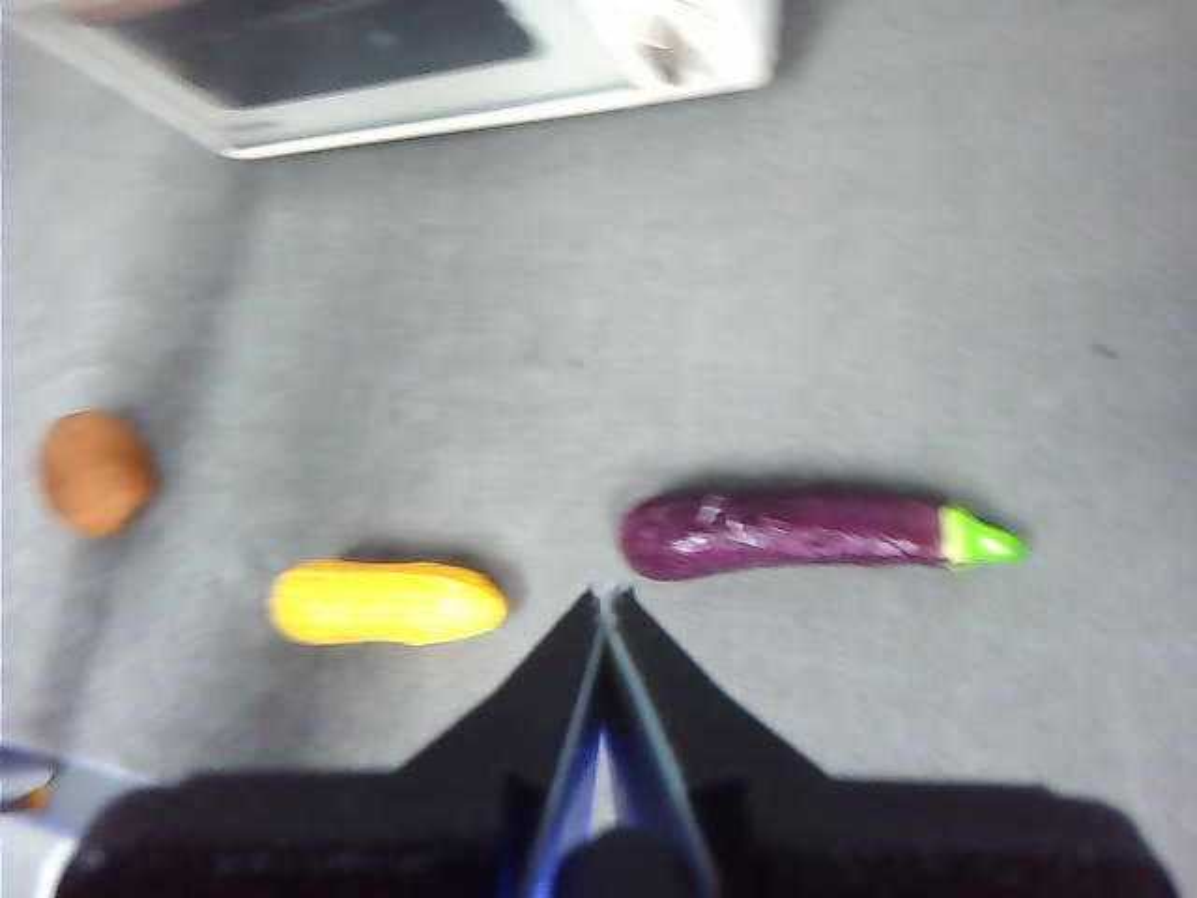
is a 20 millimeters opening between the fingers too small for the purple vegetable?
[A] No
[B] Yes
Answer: B
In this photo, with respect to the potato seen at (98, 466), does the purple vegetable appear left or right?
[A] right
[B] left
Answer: A
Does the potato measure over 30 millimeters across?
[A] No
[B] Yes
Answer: B
